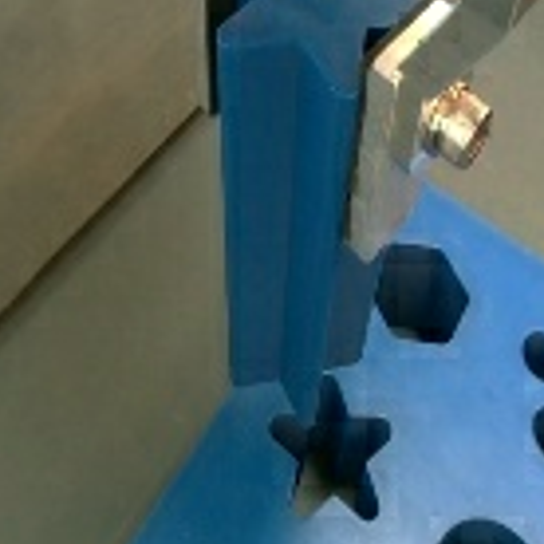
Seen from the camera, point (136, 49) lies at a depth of 35.4 centimetres.
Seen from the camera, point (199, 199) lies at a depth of 35.3 centimetres.
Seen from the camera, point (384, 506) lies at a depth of 22.1 centimetres.
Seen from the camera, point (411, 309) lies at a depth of 30.5 centimetres.
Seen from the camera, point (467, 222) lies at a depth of 28.7 centimetres.
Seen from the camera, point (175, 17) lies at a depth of 37.2 centimetres.
